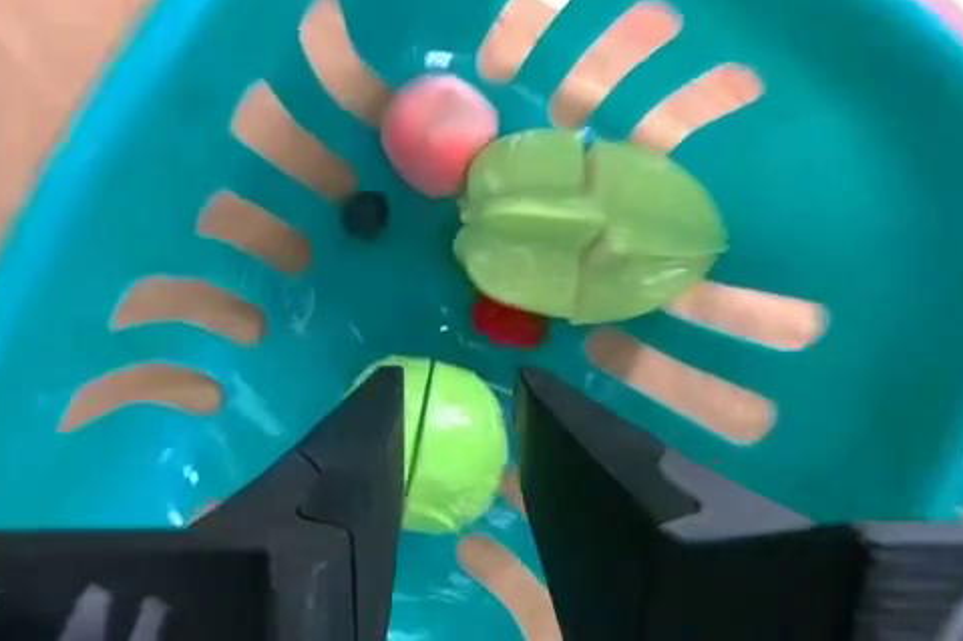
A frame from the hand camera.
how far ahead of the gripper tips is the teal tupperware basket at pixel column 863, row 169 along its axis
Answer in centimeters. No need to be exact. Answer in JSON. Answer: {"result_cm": 6}
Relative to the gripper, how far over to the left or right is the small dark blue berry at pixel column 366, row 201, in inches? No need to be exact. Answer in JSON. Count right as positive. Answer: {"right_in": -1}
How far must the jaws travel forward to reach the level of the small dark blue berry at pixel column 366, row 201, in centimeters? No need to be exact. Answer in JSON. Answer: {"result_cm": 10}
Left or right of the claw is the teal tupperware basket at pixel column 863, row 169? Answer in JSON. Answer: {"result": "right"}
